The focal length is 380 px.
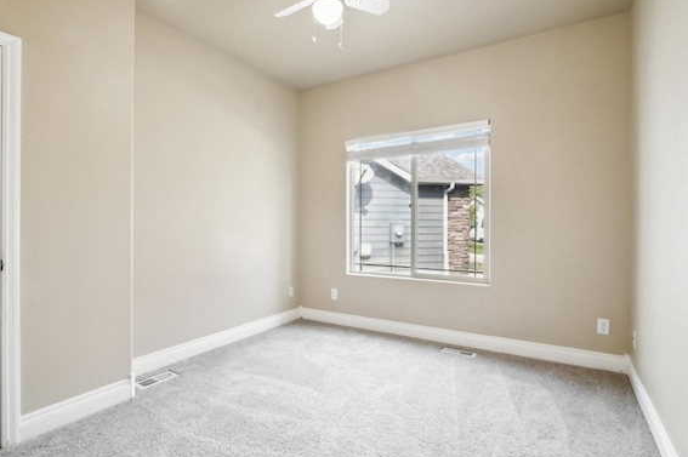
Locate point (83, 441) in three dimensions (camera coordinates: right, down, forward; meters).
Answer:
(-1.38, 1.13, 1.98)

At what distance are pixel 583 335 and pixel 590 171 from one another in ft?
4.30

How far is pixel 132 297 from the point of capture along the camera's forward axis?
106 inches

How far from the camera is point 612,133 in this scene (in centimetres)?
290

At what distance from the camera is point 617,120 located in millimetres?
2886

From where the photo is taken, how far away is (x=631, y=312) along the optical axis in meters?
2.80

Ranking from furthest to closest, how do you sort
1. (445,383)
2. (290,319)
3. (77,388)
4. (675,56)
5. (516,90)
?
1. (290,319)
2. (516,90)
3. (445,383)
4. (77,388)
5. (675,56)

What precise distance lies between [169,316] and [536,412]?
274 cm

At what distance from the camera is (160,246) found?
9.82ft

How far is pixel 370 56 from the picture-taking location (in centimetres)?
357

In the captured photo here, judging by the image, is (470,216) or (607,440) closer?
(607,440)

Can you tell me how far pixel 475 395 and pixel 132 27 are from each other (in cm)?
337

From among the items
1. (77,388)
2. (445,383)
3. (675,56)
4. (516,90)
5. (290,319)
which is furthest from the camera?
(290,319)

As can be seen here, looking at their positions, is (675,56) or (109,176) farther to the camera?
(109,176)

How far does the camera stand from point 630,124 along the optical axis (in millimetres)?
2826

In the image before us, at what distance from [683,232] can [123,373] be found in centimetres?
317

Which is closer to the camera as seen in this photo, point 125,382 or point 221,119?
point 125,382

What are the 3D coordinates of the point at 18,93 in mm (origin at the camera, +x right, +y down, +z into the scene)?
(-1710, -709, 1953)

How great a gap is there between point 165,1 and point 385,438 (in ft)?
10.6

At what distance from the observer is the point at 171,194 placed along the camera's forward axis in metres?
3.06

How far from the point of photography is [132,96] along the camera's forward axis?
2522 mm

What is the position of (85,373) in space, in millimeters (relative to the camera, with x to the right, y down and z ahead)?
(-1567, 882, 2270)

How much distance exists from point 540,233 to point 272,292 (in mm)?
2710
